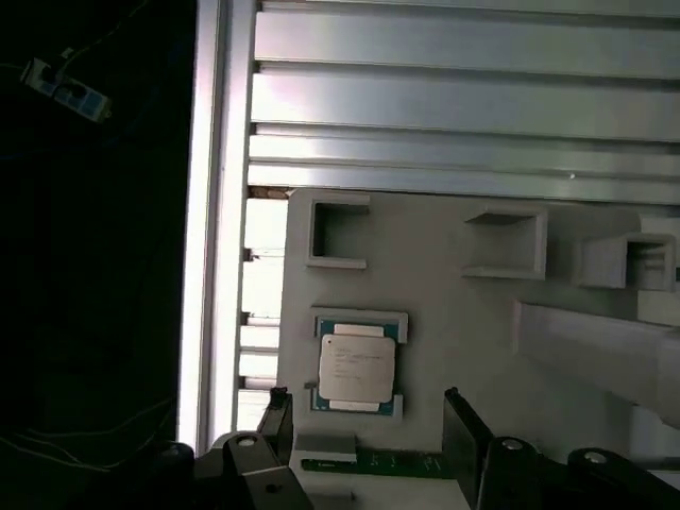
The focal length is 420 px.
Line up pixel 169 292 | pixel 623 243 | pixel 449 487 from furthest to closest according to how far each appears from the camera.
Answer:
1. pixel 169 292
2. pixel 449 487
3. pixel 623 243

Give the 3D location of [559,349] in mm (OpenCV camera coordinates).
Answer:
(108, 42, 204)

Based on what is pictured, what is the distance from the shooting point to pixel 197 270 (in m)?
0.263

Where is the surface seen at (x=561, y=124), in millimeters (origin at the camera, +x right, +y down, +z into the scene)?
(141, -87, 263)

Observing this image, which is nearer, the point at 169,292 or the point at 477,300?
the point at 477,300

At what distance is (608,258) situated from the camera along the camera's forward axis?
0.743 ft

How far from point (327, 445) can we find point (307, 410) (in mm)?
23

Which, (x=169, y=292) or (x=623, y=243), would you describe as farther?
(x=169, y=292)

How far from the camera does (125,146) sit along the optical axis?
1.086 m

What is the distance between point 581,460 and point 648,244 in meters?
0.177

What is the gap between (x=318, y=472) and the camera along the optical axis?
0.255m

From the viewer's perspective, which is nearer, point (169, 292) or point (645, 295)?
point (645, 295)

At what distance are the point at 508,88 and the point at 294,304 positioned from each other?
0.626 feet

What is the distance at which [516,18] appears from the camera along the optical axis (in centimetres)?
26.5

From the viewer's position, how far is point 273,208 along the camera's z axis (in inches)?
10.43

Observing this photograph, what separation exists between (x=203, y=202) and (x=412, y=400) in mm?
178

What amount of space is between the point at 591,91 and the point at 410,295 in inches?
6.82

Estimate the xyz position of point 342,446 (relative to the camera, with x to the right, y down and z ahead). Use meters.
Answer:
(0.003, 0.105, 0.240)

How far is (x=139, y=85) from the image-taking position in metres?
1.089

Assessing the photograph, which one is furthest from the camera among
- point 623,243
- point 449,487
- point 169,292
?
point 169,292

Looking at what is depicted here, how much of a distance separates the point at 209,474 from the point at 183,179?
1.090 metres

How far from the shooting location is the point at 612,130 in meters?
0.263

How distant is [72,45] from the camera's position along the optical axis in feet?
3.572
